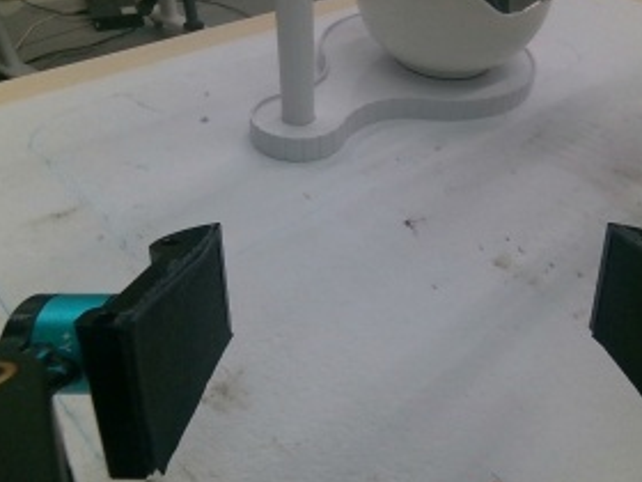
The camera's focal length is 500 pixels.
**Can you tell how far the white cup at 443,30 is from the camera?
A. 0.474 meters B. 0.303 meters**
B.

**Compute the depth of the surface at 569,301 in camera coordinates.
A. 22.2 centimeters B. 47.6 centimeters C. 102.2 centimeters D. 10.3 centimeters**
A.

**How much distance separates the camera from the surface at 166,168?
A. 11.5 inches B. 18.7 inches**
A.

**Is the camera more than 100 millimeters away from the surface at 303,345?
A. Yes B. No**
A.

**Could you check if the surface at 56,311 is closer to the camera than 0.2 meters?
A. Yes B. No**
A.

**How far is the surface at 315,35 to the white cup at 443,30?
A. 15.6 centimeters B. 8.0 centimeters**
A.

